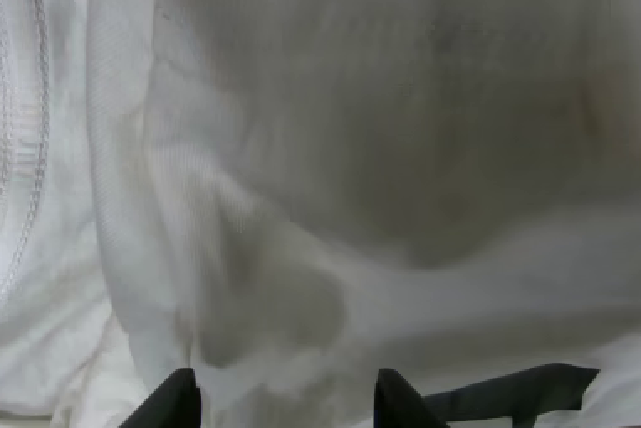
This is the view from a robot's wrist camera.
Q: offset fingertips→the white cloth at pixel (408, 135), gripper frame, all three axes
Use a full sentence.
A: To land the fingertips on the white cloth, translate the gripper 3.1 centimeters right, 2.6 centimeters up and 6.3 centimeters forward.
